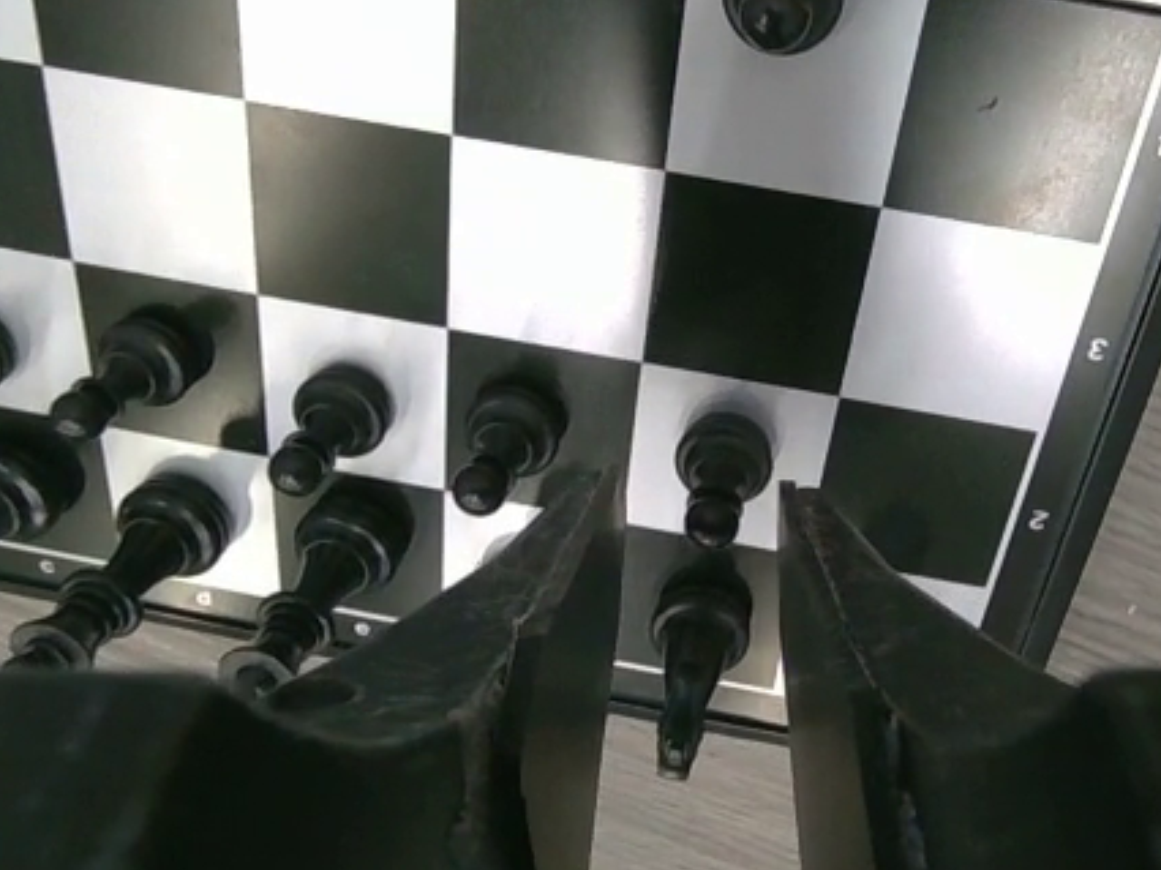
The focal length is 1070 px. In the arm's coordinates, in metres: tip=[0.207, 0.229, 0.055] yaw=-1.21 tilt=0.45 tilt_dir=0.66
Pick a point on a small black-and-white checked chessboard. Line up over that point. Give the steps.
Small black-and-white checked chessboard: pixel (320, 31)
Spot straight below the gripper: (717, 432)
Error right in the image ≈ -0.057 m
Error up in the image ≈ 0.060 m
Image right, in the arm's axes = (cos(yaw), sin(yaw)) = (cos(-1.21), sin(-1.21)) = (0.353, -0.936)
Image up, in the arm's axes = (-sin(yaw), cos(yaw)) = (0.936, 0.353)
Move = error right × image right + error up × image up = -0.057 × (0.353, -0.936) + 0.060 × (0.936, 0.353) = (0.036, 0.075) m
Goal = tip + move = (0.207, 0.229) + (0.036, 0.075) = (0.243, 0.304) m
Distance to move = √(0.036² + 0.075²) = 0.083 m
Lined up to begin with (within 0.02 m)? 0.083 ≥ 0.02, so no
